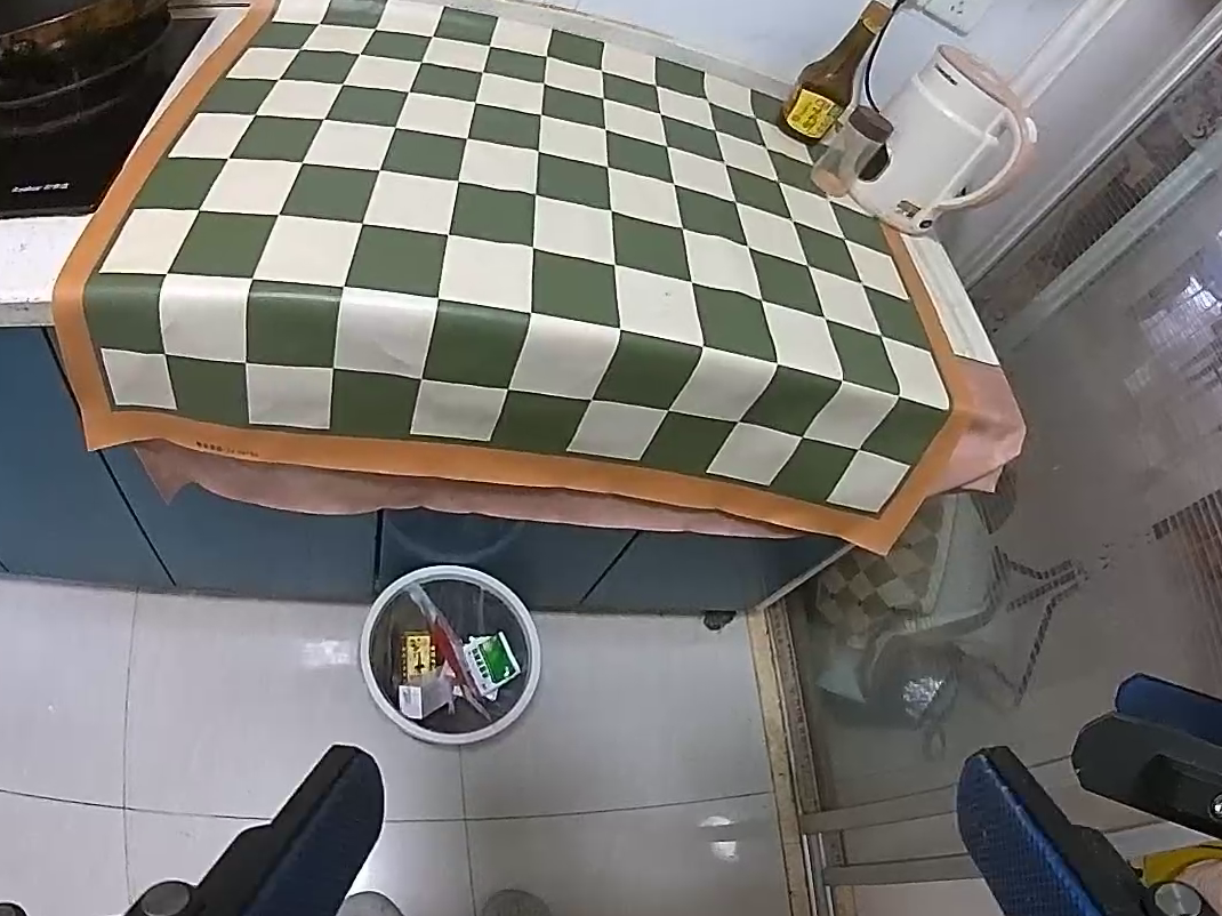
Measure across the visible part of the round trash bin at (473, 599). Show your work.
Real size: about 25.8 cm
Opposite edges: (451, 565), (451, 744)
Size in pixels = 744 - 565 = 179 px
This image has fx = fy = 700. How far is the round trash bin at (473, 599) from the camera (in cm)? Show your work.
Depth = focal length * real size / size in pixels = 700 * 25.8 / 179 = 100.9 cm
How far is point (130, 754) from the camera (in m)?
0.857
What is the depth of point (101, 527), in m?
0.703
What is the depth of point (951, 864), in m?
0.964
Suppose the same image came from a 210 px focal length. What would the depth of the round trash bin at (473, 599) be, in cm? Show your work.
Depth = focal length * real size / size in pixels = 210 * 25.8 / 179 = 30.3 cm
